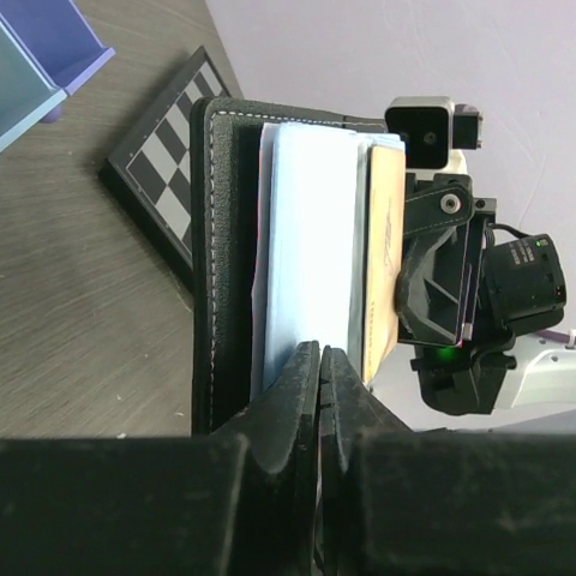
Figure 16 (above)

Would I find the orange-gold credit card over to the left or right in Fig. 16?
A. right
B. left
A.
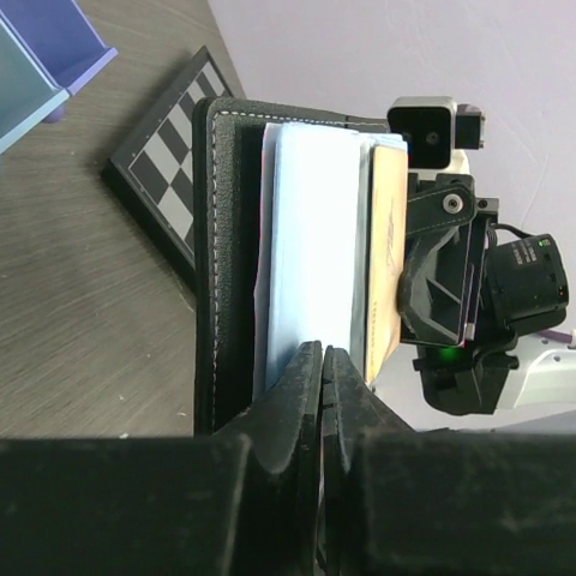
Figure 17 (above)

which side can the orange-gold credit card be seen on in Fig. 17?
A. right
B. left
A.
